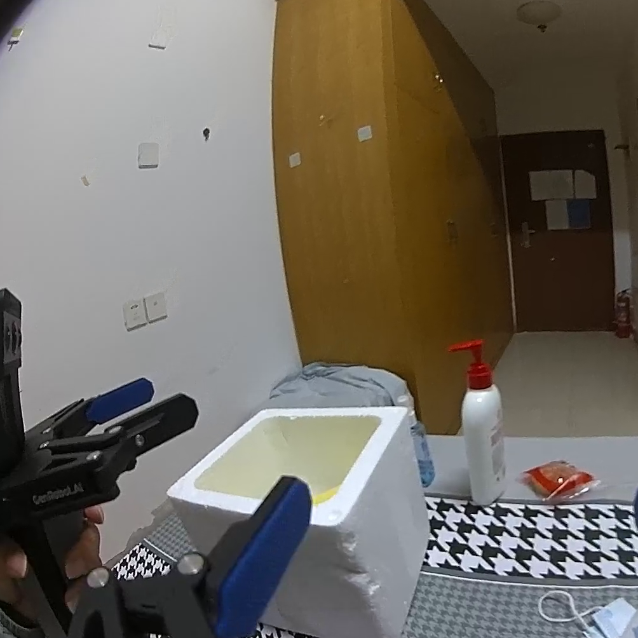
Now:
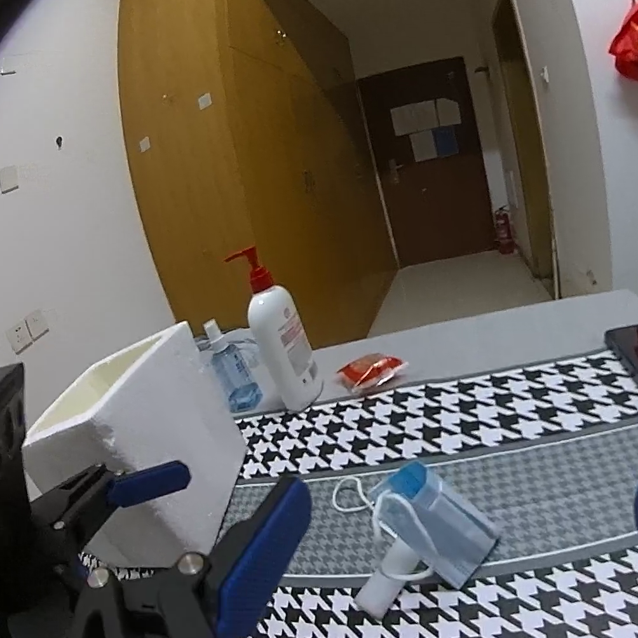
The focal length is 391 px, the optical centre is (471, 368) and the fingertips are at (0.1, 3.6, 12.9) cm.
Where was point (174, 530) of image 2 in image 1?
[378, 620]
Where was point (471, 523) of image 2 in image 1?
out of view
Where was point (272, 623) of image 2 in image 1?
out of view
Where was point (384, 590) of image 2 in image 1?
out of view
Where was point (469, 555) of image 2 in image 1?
out of view
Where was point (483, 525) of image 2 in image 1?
out of view
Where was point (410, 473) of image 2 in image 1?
out of view
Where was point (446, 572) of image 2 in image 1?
out of view
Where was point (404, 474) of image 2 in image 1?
out of view
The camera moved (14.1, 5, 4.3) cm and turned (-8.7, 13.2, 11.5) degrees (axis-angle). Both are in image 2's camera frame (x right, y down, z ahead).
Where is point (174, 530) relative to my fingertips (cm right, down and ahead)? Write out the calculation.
In image 1: (378, 620)
Lens distortion: too large to triangulate
Estimated depth: about 21.9 cm
Right of the camera: about -23.3 cm
Down from the camera: about 12.7 cm
From the fingertips = (right, down, depth) - fingertips = (-23.3, 12.7, 21.9) - (0.1, 3.6, 12.9) = (-23.4, 9.1, 9.0) cm
Between the fingers? no
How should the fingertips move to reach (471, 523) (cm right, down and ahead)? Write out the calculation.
In image 1: out of view, so can't triangulate
Estimated depth: about 21.5 cm
Right of the camera: about 0.0 cm
Down from the camera: about 9.1 cm
From the fingertips = (right, down, depth) - fingertips = (0.0, 9.1, 21.5) - (0.1, 3.6, 12.9) = (-0.1, 5.5, 8.6) cm
Between the fingers? no
